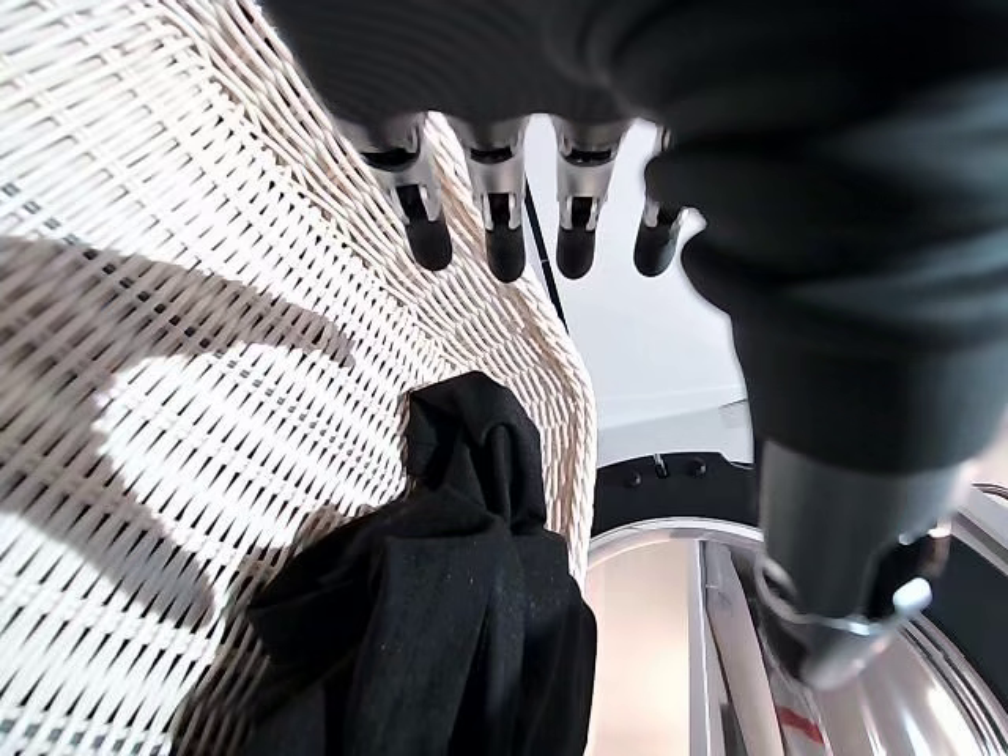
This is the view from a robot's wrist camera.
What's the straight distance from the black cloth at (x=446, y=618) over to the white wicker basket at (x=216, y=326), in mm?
131
